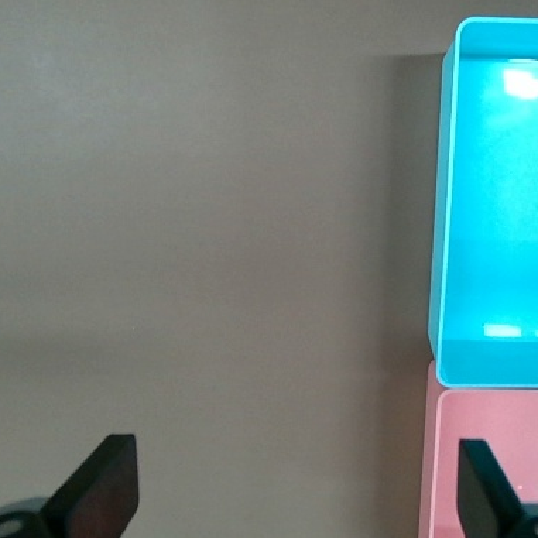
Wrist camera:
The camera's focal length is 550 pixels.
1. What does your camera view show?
I see a mostly bare grey surface with a blue bin and a pink bin along the right side, and my black gripper fingers at the bottom.
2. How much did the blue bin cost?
I can't tell its price from the picture.
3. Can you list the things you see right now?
Two plastic bins, a grey surface, my gripper fingers
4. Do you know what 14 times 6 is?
Yes, 84
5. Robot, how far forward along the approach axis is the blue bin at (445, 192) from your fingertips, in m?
0.335 m
